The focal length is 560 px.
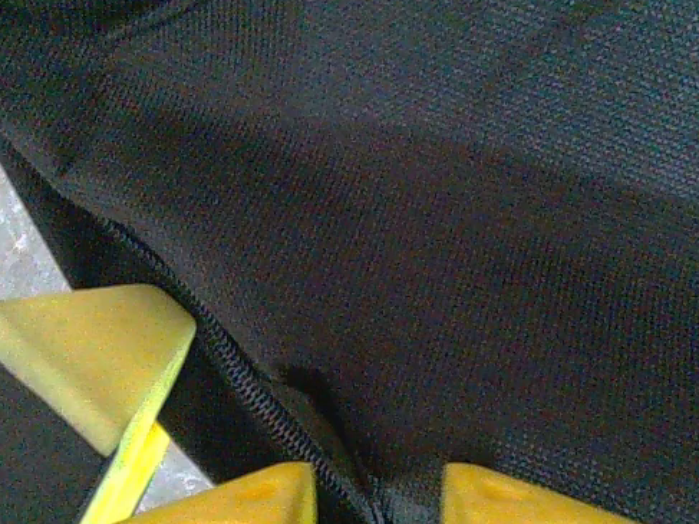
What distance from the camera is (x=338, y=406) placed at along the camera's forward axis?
0.104m

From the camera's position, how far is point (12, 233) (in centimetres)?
40.7

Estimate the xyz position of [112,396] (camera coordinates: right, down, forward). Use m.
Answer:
(-0.042, 0.024, 0.101)

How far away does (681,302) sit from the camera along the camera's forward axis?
85 mm

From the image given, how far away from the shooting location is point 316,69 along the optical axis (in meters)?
0.102

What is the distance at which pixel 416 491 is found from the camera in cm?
9.9

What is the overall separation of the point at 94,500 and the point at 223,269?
4.6 cm

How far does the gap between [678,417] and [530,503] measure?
0.030 m

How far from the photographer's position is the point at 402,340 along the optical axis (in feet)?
0.325

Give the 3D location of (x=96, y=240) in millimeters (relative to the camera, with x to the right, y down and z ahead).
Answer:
(-56, -5, 128)

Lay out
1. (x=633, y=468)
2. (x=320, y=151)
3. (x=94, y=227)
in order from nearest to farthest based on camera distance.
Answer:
1. (x=633, y=468)
2. (x=320, y=151)
3. (x=94, y=227)

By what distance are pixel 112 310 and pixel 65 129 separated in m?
0.038

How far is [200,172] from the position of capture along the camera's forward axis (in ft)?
0.369

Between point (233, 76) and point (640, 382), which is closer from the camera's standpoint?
point (640, 382)

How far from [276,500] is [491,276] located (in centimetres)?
5.0

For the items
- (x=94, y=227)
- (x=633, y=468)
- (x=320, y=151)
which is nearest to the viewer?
(x=633, y=468)

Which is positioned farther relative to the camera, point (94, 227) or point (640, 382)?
point (94, 227)

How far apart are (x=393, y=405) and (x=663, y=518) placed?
4.6 cm

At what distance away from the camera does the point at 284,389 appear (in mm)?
109

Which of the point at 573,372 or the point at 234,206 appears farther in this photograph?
the point at 234,206

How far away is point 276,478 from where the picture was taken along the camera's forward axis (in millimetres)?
82

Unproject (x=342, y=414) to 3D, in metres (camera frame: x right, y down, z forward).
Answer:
(-0.001, 0.028, 0.104)

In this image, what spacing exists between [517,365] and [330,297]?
3.5 centimetres
